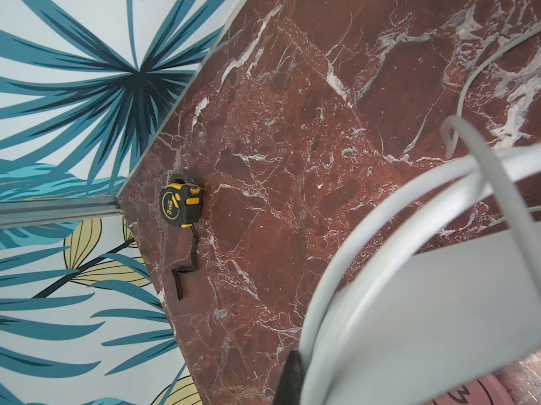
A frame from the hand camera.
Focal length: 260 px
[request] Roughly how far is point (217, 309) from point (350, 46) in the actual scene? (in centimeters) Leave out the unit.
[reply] 38
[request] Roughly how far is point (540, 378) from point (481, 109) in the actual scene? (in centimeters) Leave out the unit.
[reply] 22
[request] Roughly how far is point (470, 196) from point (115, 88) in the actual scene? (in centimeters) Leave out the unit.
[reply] 46
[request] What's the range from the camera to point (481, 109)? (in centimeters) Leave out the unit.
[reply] 20
